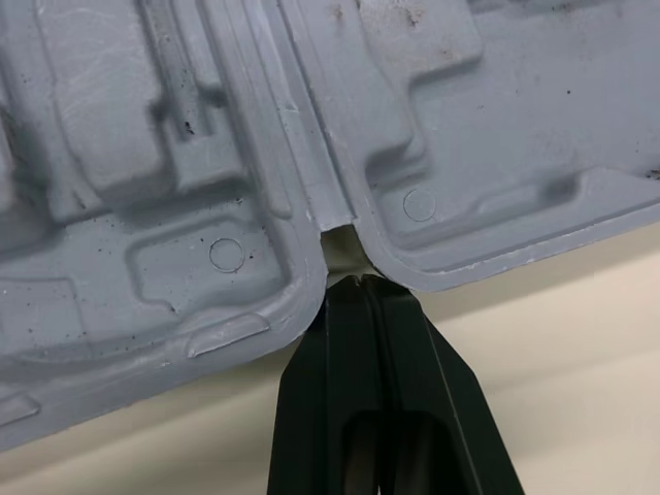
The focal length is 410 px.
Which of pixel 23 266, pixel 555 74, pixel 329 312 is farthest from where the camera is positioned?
pixel 555 74

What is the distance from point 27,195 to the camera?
0.087 m

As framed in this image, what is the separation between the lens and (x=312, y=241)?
8.2 centimetres

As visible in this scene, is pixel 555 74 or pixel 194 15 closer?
pixel 194 15

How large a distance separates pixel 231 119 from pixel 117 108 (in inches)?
0.95

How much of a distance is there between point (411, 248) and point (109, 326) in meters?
0.072

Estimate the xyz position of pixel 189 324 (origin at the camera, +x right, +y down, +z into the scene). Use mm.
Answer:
(-30, 16, 85)

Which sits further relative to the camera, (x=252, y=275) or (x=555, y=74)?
(x=555, y=74)

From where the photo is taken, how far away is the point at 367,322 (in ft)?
0.234

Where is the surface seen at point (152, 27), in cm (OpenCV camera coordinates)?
(-4.0, -5.0, 9.0)

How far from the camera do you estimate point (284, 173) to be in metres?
0.087

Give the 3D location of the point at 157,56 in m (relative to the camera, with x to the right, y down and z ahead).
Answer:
(-0.039, -0.044, 0.090)

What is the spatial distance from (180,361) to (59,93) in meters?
0.064

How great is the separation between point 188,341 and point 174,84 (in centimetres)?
5.8

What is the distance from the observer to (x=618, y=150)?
0.112 meters

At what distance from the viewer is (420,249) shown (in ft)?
0.302

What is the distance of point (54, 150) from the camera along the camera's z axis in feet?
0.298

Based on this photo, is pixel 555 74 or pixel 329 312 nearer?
pixel 329 312

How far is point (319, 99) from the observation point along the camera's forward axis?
3.56 inches

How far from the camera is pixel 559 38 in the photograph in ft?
0.380

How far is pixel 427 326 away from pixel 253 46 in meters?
0.071

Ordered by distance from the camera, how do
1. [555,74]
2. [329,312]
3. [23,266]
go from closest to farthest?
[329,312] → [23,266] → [555,74]

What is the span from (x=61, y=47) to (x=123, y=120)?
2.1cm
